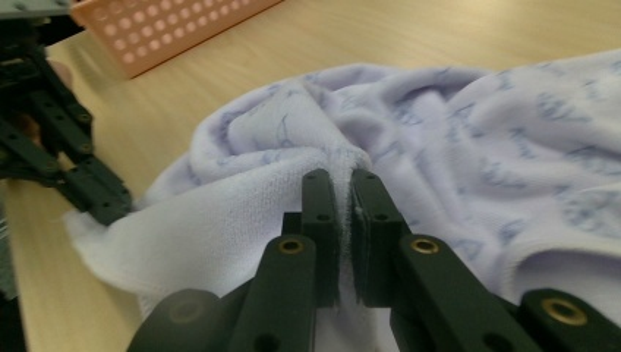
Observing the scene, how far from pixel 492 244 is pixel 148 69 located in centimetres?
36.3

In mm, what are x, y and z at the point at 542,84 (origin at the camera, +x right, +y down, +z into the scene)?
(162, -64, 219)

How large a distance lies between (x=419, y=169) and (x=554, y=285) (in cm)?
9.2

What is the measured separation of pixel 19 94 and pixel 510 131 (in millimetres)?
310

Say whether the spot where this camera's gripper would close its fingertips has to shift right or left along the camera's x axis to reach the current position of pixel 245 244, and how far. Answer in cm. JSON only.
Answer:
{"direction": "left", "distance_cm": 3.5}

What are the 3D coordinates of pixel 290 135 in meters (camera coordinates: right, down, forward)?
(-0.009, -0.021, 0.161)

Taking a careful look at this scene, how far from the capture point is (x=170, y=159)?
0.841 ft

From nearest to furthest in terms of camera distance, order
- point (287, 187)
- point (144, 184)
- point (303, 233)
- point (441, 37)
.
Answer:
point (303, 233)
point (287, 187)
point (144, 184)
point (441, 37)

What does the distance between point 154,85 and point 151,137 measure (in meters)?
0.082

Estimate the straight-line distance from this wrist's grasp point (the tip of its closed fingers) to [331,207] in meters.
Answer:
0.028

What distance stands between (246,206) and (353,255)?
54 millimetres

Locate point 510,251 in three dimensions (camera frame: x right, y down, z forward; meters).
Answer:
(0.100, 0.037, 0.157)

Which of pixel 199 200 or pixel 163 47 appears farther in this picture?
pixel 163 47

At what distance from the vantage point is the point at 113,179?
0.650 feet

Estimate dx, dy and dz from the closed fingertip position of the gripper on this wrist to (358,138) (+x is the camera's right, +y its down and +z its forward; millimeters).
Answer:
(23, -33, 97)

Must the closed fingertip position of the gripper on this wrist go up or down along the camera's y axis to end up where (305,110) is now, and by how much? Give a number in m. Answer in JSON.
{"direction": "up", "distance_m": 0.042}

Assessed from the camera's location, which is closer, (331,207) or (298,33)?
(331,207)

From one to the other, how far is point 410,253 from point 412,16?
1.100 ft

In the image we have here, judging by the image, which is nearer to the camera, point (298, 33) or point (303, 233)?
point (303, 233)

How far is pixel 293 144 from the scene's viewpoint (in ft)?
0.519

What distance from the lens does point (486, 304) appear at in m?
0.053

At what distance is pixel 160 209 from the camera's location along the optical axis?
0.487 ft

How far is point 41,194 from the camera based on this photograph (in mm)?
255

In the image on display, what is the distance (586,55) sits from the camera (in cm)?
25.6

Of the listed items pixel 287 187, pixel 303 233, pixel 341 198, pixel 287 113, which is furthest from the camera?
pixel 287 113

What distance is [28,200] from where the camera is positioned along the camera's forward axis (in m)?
0.252

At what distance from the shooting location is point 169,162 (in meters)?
0.255
